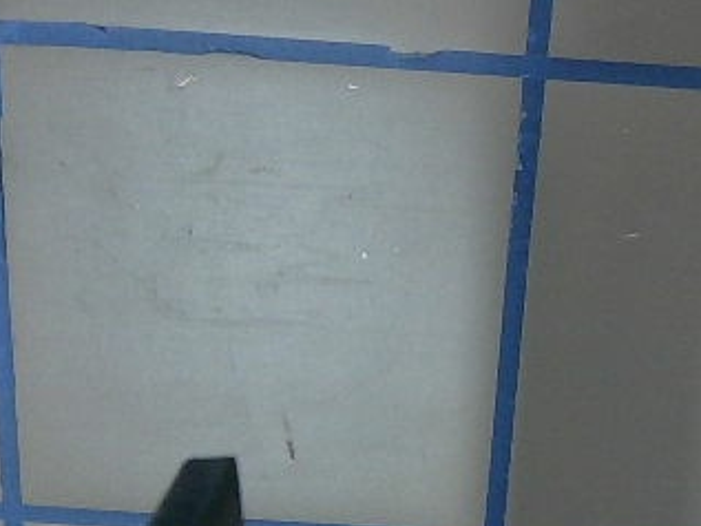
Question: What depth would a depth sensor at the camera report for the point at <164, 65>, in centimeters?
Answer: 46.4 centimetres

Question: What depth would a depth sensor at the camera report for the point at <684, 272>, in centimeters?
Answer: 46.4 centimetres

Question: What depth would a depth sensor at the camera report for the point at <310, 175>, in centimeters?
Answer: 47.2 centimetres

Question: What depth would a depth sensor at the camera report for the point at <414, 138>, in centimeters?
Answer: 46.0 centimetres

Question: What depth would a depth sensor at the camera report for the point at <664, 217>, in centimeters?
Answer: 45.7 centimetres

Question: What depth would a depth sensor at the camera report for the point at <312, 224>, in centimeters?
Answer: 47.8 centimetres

